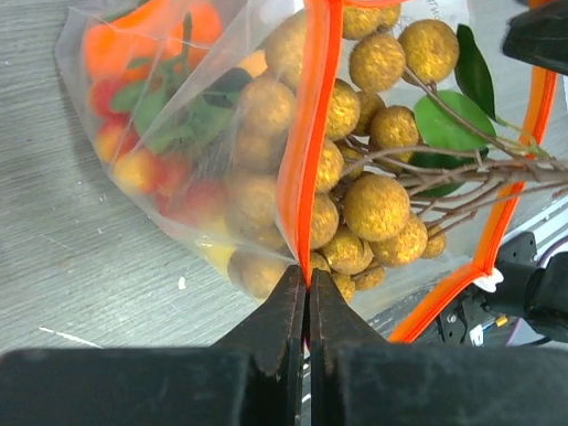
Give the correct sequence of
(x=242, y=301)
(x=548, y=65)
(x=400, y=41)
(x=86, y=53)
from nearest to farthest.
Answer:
(x=548, y=65)
(x=400, y=41)
(x=86, y=53)
(x=242, y=301)

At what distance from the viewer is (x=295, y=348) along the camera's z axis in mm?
81

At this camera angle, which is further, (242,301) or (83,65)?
(242,301)

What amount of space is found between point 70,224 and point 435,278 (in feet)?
1.210

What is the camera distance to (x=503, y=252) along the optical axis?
52.6 cm

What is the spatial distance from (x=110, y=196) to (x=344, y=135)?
19.9 centimetres

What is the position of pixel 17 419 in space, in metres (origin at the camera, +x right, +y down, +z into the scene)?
(-0.019, 0.015, 0.031)

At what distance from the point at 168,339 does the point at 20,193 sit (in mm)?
144

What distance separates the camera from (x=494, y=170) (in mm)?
172

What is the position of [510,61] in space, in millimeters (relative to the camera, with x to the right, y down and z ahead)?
(284, -190, 526)

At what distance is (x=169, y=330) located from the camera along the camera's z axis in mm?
335

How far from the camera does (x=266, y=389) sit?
0.141ft

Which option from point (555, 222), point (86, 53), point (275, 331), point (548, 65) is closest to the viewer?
point (275, 331)

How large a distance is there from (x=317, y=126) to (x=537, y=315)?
0.413 meters

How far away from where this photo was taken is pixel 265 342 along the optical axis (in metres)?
0.081

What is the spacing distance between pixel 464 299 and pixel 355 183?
1.237 ft

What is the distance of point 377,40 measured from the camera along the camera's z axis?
0.160 meters

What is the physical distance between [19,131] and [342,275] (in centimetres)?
22.7

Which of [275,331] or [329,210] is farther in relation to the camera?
[329,210]

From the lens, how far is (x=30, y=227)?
0.288 metres

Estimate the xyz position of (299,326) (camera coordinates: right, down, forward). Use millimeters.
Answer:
(3, 25, 94)

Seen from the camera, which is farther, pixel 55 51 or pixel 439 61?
pixel 55 51

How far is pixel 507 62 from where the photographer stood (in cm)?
52.4
